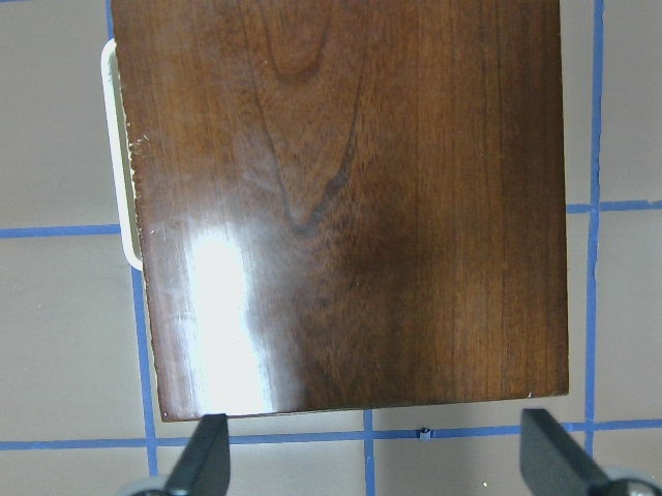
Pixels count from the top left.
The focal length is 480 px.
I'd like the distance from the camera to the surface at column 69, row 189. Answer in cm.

Its depth is about 49.9 centimeters.

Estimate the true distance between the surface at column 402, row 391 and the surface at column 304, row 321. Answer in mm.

~76 millimeters

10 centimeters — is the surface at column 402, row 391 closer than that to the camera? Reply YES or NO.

NO.

